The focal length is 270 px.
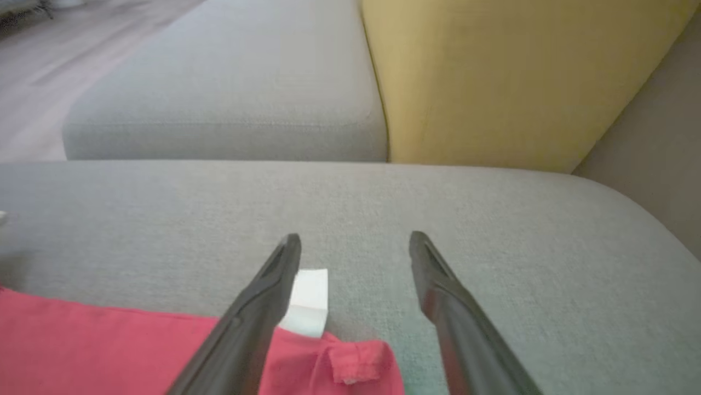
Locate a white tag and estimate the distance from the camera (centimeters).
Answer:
(309, 298), 18.3 centimeters

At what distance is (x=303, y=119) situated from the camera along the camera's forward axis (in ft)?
1.398

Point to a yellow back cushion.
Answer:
[493,72]

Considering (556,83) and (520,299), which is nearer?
(520,299)

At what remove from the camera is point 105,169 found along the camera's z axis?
286 mm

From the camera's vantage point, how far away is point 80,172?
27.8cm

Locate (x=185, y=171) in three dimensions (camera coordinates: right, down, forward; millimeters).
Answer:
(-178, -52, 288)

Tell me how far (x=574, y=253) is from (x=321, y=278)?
8.68 inches

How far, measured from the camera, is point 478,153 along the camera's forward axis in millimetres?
393

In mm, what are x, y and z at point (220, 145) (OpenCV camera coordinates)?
(-206, -117, 423)

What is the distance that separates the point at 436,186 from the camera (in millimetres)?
287

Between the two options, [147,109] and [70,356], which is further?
[147,109]

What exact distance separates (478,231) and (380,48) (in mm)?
509

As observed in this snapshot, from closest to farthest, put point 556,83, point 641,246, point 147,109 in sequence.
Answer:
point 641,246 → point 556,83 → point 147,109

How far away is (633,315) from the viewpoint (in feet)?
0.637

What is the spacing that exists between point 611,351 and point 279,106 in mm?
469

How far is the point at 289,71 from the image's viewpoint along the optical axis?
479 millimetres

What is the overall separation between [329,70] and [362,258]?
435 mm

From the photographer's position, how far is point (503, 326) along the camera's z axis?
0.182 metres
